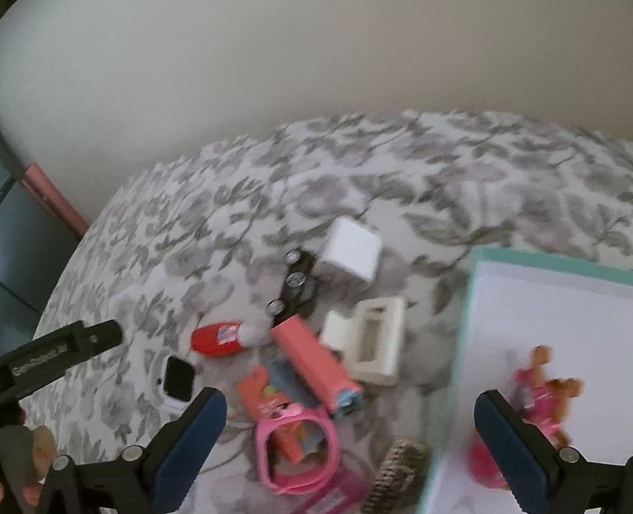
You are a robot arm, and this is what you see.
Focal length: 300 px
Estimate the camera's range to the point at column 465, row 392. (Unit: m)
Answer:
0.149 m
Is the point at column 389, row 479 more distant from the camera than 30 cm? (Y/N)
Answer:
N
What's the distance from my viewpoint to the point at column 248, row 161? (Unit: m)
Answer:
0.436 m
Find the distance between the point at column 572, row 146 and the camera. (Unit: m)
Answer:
0.241 m
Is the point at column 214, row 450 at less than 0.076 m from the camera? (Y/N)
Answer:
N
